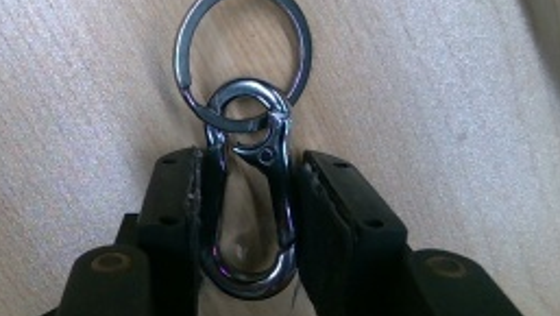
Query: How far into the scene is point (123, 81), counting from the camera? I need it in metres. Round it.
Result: ~0.10 metres
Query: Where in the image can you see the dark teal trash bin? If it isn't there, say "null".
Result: null
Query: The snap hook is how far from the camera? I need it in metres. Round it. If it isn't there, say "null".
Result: ~0.10 metres
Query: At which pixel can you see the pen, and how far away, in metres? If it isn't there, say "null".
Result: null
